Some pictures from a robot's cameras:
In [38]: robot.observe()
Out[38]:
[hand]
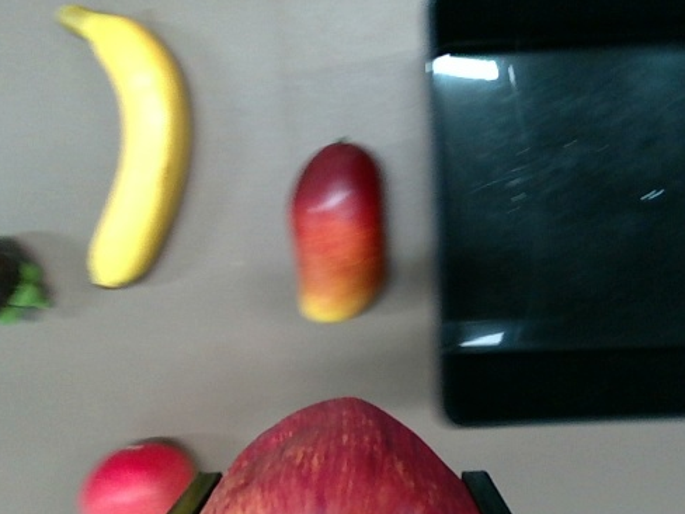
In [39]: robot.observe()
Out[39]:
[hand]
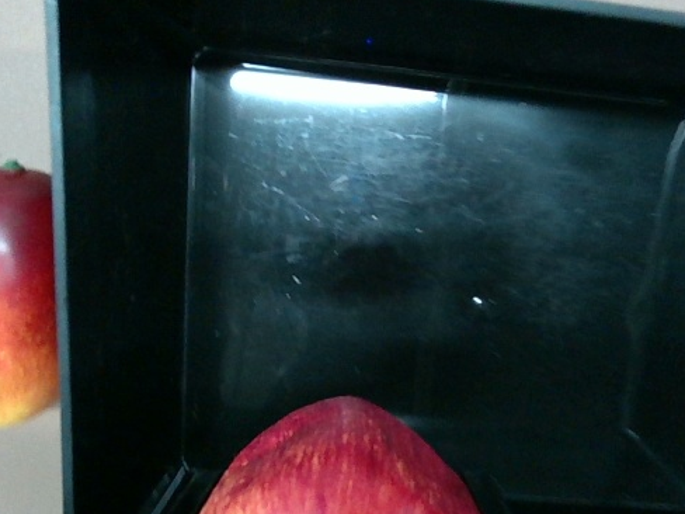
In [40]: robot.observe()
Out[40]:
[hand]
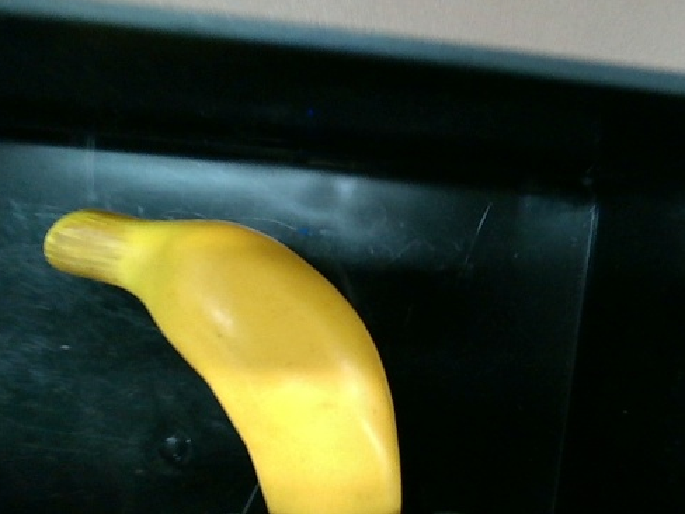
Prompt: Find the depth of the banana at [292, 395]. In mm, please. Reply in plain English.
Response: The banana at [292, 395] lies at roughly 115 mm from the camera.

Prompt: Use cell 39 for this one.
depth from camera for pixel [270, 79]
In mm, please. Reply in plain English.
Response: As far as I can tell, pixel [270, 79] is 260 mm from the camera.

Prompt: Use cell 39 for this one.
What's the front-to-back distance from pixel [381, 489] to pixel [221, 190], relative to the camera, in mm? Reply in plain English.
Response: Measured from the camera, pixel [221, 190] sits behind pixel [381, 489] by 152 mm.

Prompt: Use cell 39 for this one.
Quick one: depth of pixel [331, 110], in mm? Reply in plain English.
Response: The estimated depth of pixel [331, 110] from the camera is 261 mm.

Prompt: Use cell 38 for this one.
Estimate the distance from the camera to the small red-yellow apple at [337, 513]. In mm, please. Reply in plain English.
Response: As far as I can tell, the small red-yellow apple at [337, 513] is 112 mm from the camera.

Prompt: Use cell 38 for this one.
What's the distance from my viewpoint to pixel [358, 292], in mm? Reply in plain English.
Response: From the lens, pixel [358, 292] is about 357 mm away.

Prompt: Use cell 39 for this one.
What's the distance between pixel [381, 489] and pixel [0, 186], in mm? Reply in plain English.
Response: The real-world distance between pixel [381, 489] and pixel [0, 186] is approximately 203 mm.

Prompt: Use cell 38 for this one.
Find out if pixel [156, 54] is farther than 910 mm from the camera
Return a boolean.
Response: False

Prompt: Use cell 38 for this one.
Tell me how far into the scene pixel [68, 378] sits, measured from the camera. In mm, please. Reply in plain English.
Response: Pixel [68, 378] is at a depth of 442 mm.

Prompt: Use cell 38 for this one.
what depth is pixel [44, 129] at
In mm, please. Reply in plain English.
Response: The depth of pixel [44, 129] is 407 mm.

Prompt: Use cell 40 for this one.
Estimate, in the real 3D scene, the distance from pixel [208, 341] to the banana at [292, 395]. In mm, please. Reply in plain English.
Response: The direct distance between pixel [208, 341] and the banana at [292, 395] works out to 21 mm.

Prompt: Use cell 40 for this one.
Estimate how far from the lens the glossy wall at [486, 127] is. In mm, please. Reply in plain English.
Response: In camera coordinates, the glossy wall at [486, 127] has a depth of 135 mm.

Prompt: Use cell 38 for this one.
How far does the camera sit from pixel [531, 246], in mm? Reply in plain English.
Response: The distance from the camera to pixel [531, 246] is 385 mm.

